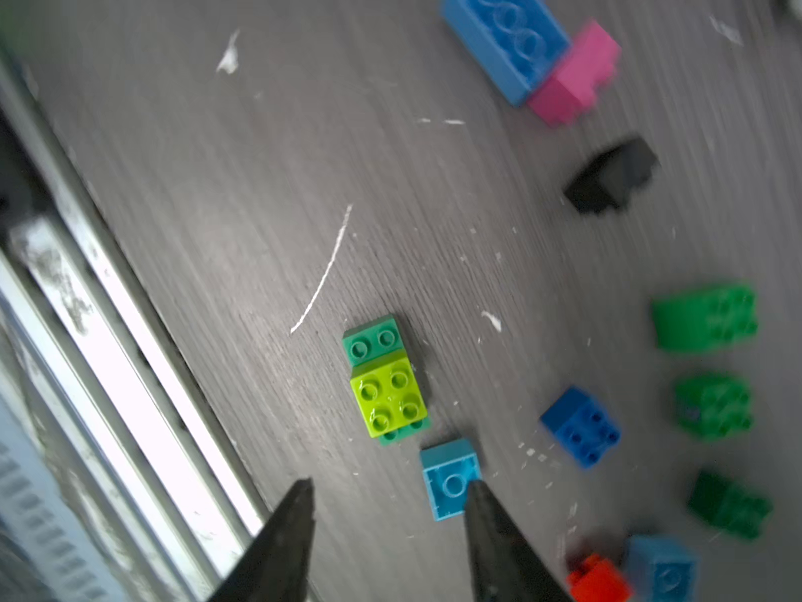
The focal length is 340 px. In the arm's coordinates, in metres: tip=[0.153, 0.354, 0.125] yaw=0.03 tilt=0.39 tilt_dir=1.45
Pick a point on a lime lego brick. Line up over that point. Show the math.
Lime lego brick: pixel (385, 387)
Where the gripper would land: (389, 398)
Offset right in the image ≈ -0.002 m
Offset up in the image ≈ 0.005 m
Image right, in the arm's axes = (cos(yaw), sin(yaw)) = (cos(0.03), sin(0.03)) = (1.000, 0.030)
Image up, in the arm's axes = (-sin(yaw), cos(yaw)) = (-0.030, 1.000)
Move = offset right × image right + offset up × image up = -0.002 × (1.000, 0.030) + 0.005 × (-0.030, 1.000) = (-0.002, 0.005) m
Goal = tip + move = (0.153, 0.354) + (-0.002, 0.005) = (0.151, 0.359) m
Distance to move = √((-0.002)² + 0.005²) = 0.005 m
Already lined up (within 0.02 m)? 0.005 < 0.02, so yes
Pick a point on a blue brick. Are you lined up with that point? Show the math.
Blue brick: pixel (575, 419)
Where the gripper would land: (389, 398)
Offset right in the image ≈ 0.112 m
Offset up in the image ≈ -0.021 m
Image right, in the arm's axes = (cos(yaw), sin(yaw)) = (cos(0.03), sin(0.03)) = (1.000, 0.030)
Image up, in the arm's axes = (-sin(yaw), cos(yaw)) = (-0.030, 1.000)
Move = offset right × image right + offset up × image up = 0.112 × (1.000, 0.030) + (-0.021) × (-0.030, 1.000) = (0.113, -0.018) m
Goal = tip + move = (0.153, 0.354) + (0.113, -0.018) = (0.266, 0.336) m
Distance to move = √(0.113² + (-0.018)²) = 0.114 m
Lined up (within 0.02 m)? 0.114 ≥ 0.02, so no
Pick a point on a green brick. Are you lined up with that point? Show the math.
Green brick: pixel (702, 320)
Where the gripper would land: (389, 398)
Offset right in the image ≈ 0.187 m
Offset up in the image ≈ 0.034 m
Image right, in the arm's axes = (cos(yaw), sin(yaw)) = (cos(0.03), sin(0.03)) = (1.000, 0.030)
Image up, in the arm's axes = (-sin(yaw), cos(yaw)) = (-0.030, 1.000)
Move = offset right × image right + offset up × image up = 0.187 × (1.000, 0.030) + 0.034 × (-0.030, 1.000) = (0.186, 0.040) m
Goal = tip + move = (0.153, 0.354) + (0.186, 0.040) = (0.339, 0.394) m
Distance to move = √(0.186² + 0.040²) = 0.190 m
Lined up (within 0.02 m)? 0.190 ≥ 0.02, so no
